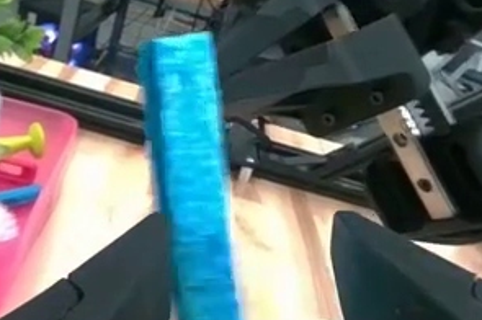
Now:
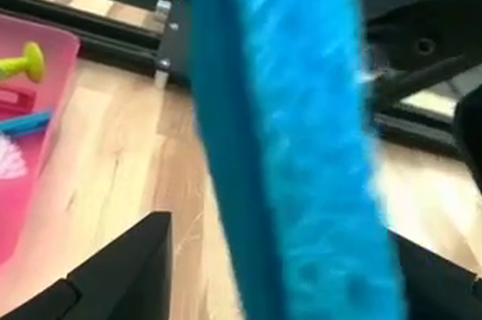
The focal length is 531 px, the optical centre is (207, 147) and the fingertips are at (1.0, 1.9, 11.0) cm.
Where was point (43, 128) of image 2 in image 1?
[36, 197]
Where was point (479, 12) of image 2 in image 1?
[358, 95]
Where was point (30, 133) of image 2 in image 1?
[26, 202]
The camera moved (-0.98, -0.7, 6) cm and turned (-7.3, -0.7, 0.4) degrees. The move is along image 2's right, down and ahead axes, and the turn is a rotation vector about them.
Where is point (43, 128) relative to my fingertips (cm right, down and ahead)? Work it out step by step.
In image 1: (36, 197)
Lens distortion: too large to triangulate
Depth ≈ 32.5 cm
Right of the camera = (x - centre x) * depth / focal length = (43 - 207) * 32.5 / 531 = -10.0 cm
Down from the camera = (y - centre y) * depth / focal length = (128 - 147) * 32.5 / 531 = -1.2 cm
Offset = (right, down, depth) - fingertips = (-10.0, -1.2, 32.5) - (1.0, 1.9, 11.0) = (-11.0, -3.1, 21.5) cm
Would closing now pinch that exact spot? no
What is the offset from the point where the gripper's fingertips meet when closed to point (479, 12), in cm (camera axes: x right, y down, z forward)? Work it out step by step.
In image 1: (358, 95)
Lens distortion: small
Corrected for the turn = (358, 95) rotated by (7.3, 0.7, -0.4) degrees = (368, 24)
Disparity in x = 368 - 479 = -111 px
Pixels from centre = 368 - 207 = 161 px
Depth = (focal length * move right - pixels from centre * move ahead) / disparity = (531 * (-0.98) - 161 * 6) / (-111) = (-520.38 - 966) / (-111) = -1486.38 / (-111) = 13.4 cm
Right of the camera = (x - centre x) * depth / focal length = (479 - 207) * 13.4 / 531 = 6.9 cm
Down from the camera = (y - centre y) * depth / focal length = (12 - 147) * 13.4 / 531 = -3.4 cm
Offset = (right, down, depth) - fingertips = (6.9, -3.4, 13.4) - (1.0, 1.9, 11.0) = (5.9, -5.3, 2.4) cm
Would closing now pinch that exact spot? no
